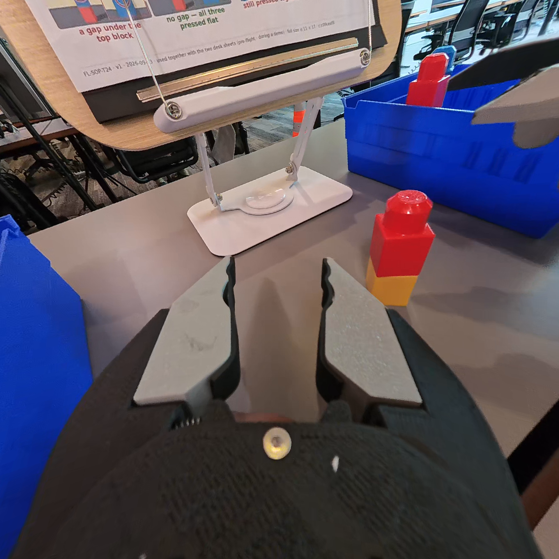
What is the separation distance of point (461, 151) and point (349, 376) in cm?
29.4

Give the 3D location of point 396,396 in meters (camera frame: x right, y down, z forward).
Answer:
(0.031, 0.031, 0.062)

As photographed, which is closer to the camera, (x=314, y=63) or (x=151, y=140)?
(x=151, y=140)

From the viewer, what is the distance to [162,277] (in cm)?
28.3

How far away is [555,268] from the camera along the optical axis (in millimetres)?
209

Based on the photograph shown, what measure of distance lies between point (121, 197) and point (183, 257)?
2.693 m

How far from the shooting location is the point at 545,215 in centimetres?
21.8

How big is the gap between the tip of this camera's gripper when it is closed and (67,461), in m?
0.124

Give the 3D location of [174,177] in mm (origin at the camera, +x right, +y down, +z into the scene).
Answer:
(-942, -913, 2105)

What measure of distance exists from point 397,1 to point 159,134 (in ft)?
0.918

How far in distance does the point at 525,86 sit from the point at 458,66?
1.293ft

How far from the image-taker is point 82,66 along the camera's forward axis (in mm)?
166

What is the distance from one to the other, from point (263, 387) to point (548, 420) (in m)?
0.178

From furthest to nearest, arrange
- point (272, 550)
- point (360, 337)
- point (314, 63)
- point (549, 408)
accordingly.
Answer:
point (314, 63), point (549, 408), point (360, 337), point (272, 550)

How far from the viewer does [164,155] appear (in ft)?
5.287

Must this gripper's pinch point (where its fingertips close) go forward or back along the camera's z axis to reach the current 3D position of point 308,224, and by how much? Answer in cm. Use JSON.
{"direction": "forward", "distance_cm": 15.9}

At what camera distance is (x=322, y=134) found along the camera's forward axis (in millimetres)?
546

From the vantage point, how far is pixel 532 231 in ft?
0.767

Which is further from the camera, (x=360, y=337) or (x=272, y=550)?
(x=360, y=337)

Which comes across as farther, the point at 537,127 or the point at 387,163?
the point at 387,163

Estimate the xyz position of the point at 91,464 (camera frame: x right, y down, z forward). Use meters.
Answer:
(-0.040, 0.039, 0.050)

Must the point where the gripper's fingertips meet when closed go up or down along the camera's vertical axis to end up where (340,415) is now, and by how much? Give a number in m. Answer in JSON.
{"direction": "down", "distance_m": 0.048}

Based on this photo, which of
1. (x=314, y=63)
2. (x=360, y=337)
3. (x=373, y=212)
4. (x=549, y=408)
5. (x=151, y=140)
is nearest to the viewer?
(x=360, y=337)

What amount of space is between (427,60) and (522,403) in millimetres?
336

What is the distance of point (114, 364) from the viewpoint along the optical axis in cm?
7.0

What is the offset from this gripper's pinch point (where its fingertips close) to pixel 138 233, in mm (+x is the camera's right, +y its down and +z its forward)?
(-219, -57, 211)

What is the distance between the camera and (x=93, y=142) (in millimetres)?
3285
